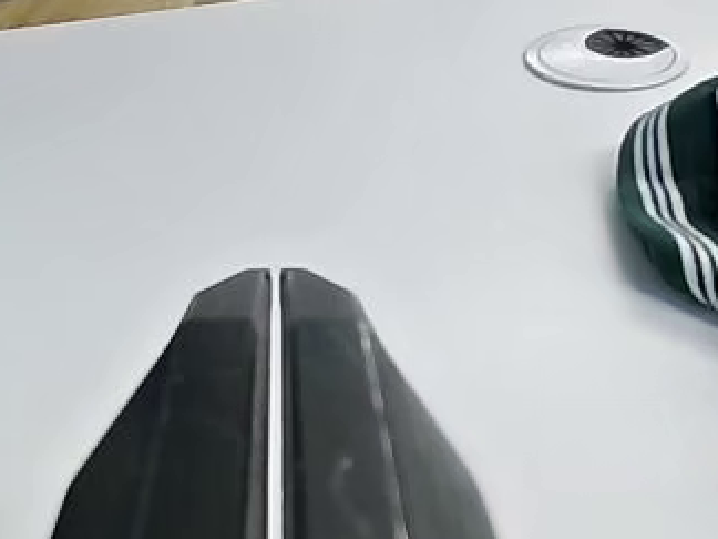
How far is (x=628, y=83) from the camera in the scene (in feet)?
0.850

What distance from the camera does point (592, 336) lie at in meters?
0.175

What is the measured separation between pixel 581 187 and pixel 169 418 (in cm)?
18.0

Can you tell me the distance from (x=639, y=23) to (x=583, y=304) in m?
0.169

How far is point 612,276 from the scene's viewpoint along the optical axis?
0.623 feet

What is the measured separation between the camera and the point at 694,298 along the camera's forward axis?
0.183 m

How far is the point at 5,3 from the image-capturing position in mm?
397

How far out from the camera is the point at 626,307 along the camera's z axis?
182 mm

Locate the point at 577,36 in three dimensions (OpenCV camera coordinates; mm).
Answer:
(89, -97, 288)

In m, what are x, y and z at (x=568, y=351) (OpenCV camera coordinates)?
(0.049, 0.019, 0.172)

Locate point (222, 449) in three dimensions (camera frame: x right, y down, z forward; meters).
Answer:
(-0.013, 0.017, 0.062)

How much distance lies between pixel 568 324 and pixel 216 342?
124 millimetres

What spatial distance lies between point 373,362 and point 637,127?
0.165 m

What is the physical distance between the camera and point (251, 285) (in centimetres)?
8.4

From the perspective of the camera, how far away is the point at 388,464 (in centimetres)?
6.3

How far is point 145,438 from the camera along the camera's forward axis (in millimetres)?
62
